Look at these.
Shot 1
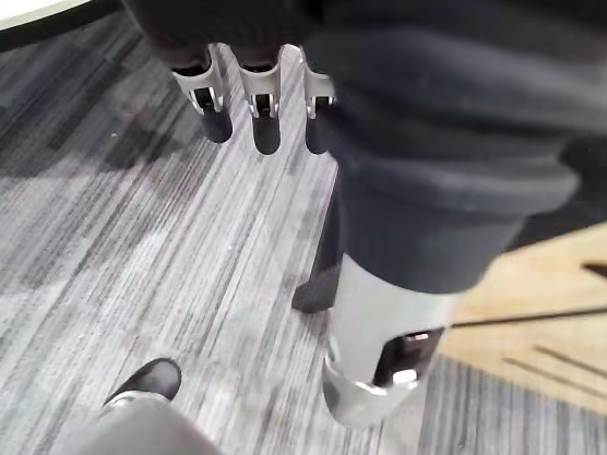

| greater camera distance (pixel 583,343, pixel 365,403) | pixel 583,343 |
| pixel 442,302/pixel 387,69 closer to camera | pixel 387,69 |
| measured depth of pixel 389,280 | 7.3cm |
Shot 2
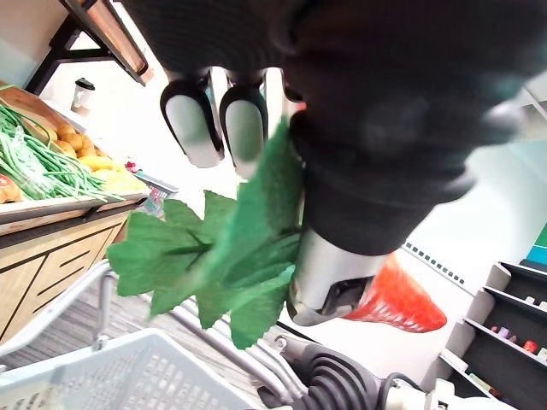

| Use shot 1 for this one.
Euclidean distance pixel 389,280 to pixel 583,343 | 19.9cm |
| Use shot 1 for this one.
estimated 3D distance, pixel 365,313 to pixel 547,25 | 6.6cm |
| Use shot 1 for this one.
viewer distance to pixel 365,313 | 8.5cm |
